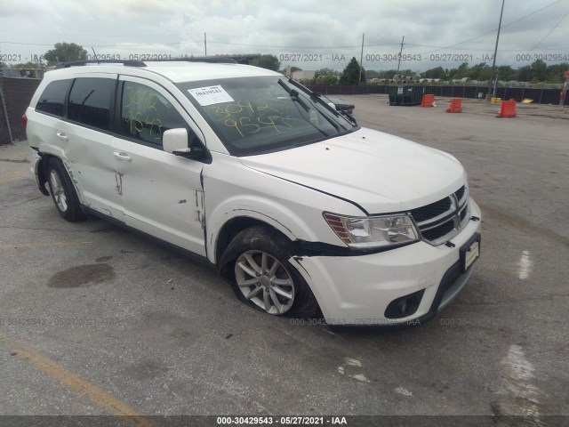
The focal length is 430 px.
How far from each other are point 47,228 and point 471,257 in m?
4.69

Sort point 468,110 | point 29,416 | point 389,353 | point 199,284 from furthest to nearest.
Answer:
point 468,110 > point 199,284 > point 389,353 > point 29,416

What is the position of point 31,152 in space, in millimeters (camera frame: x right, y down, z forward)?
(-3135, -755, 5383)

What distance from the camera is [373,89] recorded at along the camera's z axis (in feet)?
182

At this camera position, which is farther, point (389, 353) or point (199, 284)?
point (199, 284)

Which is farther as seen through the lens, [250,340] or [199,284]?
[199,284]

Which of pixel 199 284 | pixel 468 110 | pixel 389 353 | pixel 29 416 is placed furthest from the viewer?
pixel 468 110

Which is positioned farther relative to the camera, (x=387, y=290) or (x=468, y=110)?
(x=468, y=110)

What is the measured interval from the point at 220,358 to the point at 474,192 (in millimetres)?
5204

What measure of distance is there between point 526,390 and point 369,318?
97 cm

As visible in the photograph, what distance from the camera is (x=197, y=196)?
3.33 meters

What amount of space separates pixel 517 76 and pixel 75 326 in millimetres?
75281

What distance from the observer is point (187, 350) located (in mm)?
2918

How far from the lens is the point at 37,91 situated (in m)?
5.28

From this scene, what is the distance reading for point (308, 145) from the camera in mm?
3412

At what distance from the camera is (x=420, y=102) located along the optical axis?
30.3 m

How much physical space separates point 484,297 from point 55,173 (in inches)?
187

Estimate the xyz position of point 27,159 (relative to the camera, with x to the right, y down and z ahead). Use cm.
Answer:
(-556, -116, 938)

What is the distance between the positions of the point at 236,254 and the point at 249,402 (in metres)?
1.06

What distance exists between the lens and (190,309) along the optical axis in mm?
3420

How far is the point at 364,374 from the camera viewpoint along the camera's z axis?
2.67 metres

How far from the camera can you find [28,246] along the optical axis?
4.69 meters

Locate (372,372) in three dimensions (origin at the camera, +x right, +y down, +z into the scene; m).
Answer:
(0.55, 0.98, 2.68)
